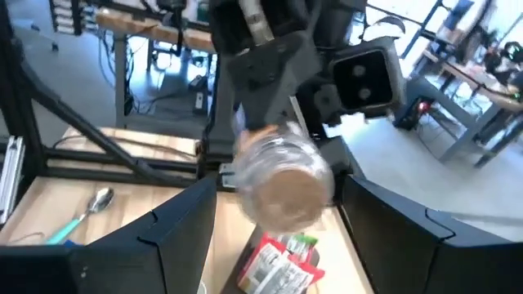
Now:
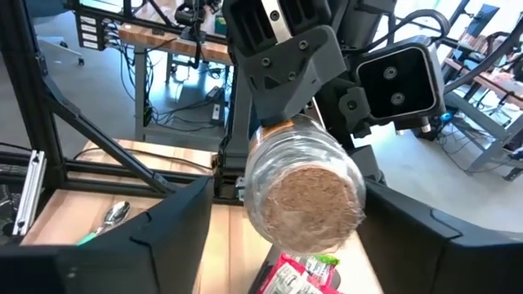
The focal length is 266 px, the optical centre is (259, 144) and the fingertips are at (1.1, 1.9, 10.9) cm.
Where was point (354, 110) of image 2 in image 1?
[326, 105]
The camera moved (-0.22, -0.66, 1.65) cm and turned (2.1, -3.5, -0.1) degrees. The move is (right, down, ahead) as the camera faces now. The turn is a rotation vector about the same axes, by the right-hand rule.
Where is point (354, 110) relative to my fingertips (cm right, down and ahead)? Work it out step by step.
Same point in image 1: (326, 105)
Lens distortion: small
Corrected for the turn = (326, 105) rotated by (-2.1, 3.5, 0.1) degrees = (343, 114)
Disparity in x = 343 - 354 = -11 px
Pixels from centre = 343 - 259 = 84 px
Depth = (focal length × move right - pixels from centre × move ahead) / disparity = (266 × (-0.22) - 84 × 1.65) / (-11) = (-58.52 - 138.6) / (-11) = -197.12 / (-11) = 17.9 cm
Right of the camera = (x - centre x) × depth / focal length = (354 - 259) × 17.9 / 266 = 6.4 cm
Down from the camera = (y - centre y) × depth / focal length = (110 - 144) × 17.9 / 266 = -2.3 cm
Offset = (right, down, depth) - fingertips = (6.4, -2.3, 17.9) - (1.1, 1.9, 10.9) = (5.3, -4.2, 7.0) cm
Is that point where the fingertips would close? no
